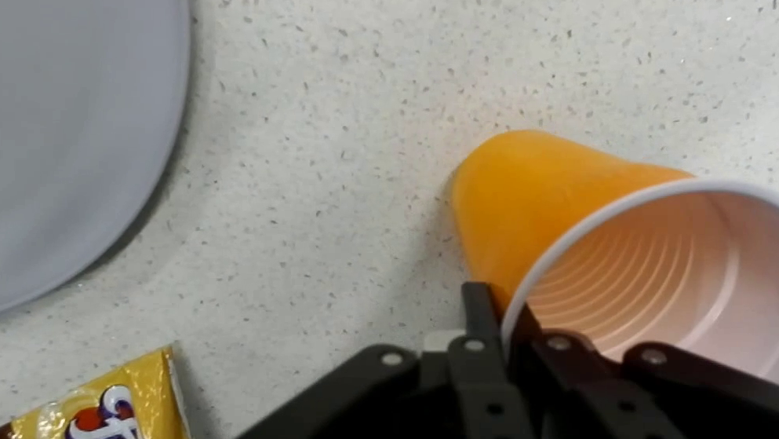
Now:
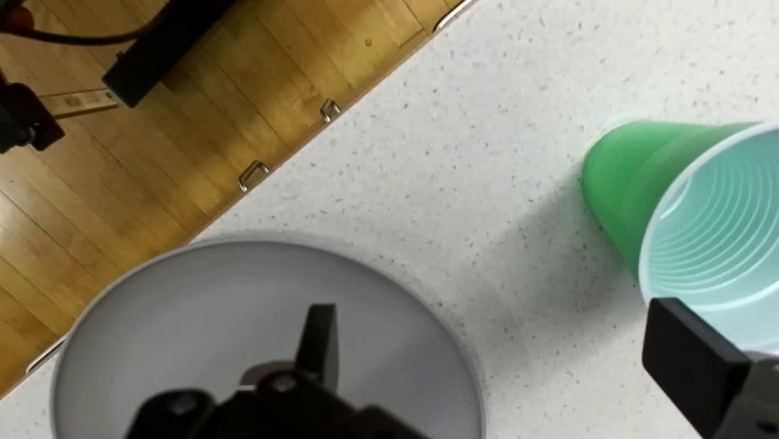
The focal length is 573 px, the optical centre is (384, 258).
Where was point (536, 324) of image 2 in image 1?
out of view
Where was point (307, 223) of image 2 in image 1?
out of view
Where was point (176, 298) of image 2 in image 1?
out of view
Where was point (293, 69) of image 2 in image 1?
out of view
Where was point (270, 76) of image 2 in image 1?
out of view
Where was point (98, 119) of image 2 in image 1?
out of view
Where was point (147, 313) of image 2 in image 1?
out of view
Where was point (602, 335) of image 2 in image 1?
out of view
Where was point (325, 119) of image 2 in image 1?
out of view
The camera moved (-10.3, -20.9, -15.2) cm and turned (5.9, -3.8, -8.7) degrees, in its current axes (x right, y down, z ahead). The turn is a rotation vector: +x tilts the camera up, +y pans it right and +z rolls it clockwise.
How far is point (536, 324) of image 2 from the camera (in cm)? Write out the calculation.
In image 1: out of view, so can't triangulate
Depth by eye ≈ 34.6 cm
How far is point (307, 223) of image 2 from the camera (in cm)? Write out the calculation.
In image 1: out of view, so can't triangulate
Depth by eye ≈ 32.0 cm
